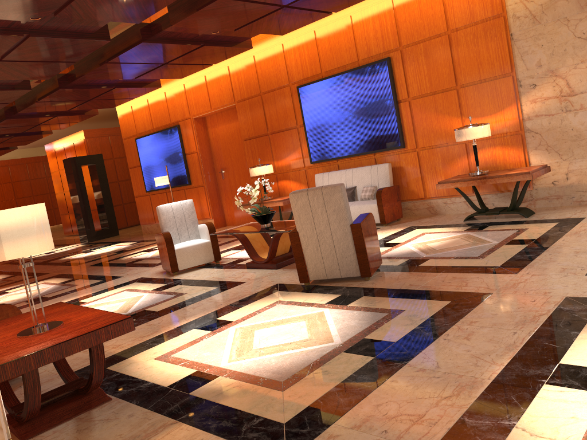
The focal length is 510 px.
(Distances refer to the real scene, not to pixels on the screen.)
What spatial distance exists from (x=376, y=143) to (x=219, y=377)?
19.5ft

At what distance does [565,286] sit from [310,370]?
202cm

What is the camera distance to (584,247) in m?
4.60

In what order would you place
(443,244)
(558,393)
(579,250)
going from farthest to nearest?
(443,244)
(579,250)
(558,393)

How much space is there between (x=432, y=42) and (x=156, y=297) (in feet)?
17.4

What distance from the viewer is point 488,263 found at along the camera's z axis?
4643mm

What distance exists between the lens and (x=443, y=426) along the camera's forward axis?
2.20 metres

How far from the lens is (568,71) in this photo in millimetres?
6463

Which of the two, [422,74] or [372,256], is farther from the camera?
[422,74]

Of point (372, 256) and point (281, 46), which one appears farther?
point (281, 46)

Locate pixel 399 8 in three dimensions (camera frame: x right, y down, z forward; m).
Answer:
(1.63, -2.94, 7.79)

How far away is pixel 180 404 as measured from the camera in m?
2.89

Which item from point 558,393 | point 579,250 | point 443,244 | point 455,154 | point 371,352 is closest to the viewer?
point 558,393

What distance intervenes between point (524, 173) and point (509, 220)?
0.67 m

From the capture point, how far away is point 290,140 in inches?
385

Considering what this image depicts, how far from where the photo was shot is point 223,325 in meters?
4.25

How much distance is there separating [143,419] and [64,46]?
18.1 ft

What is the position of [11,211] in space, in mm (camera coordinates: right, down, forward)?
(-1558, 63, 2803)

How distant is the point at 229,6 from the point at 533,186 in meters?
4.72

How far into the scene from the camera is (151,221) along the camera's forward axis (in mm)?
13675

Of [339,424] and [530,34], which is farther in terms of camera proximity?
[530,34]

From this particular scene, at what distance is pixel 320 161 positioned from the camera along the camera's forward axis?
931 centimetres

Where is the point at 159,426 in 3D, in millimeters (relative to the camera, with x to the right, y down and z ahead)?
(-708, 1196, 2677)
